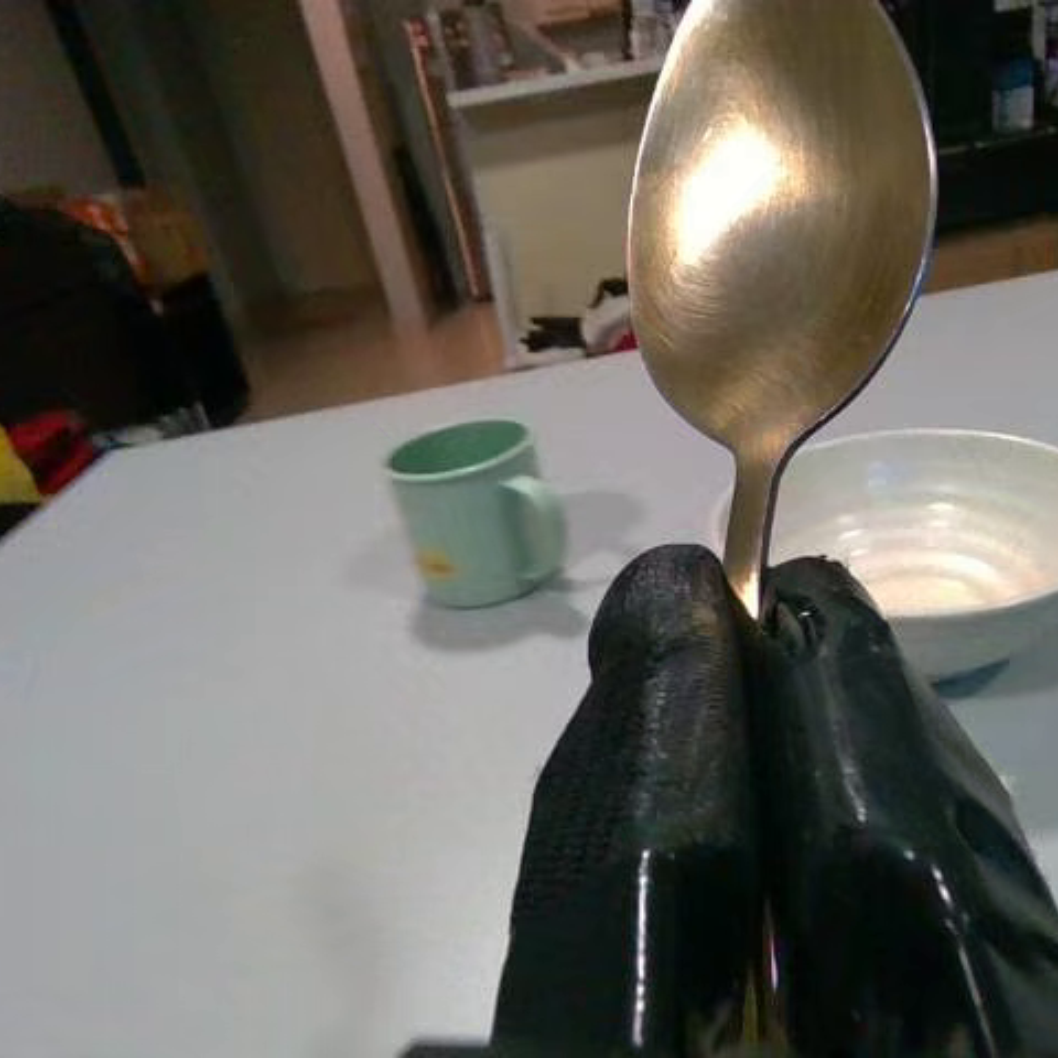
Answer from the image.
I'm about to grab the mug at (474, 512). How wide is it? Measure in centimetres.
7.4 centimetres
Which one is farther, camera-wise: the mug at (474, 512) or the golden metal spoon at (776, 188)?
the mug
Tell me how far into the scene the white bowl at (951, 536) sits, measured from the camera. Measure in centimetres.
38.8 centimetres
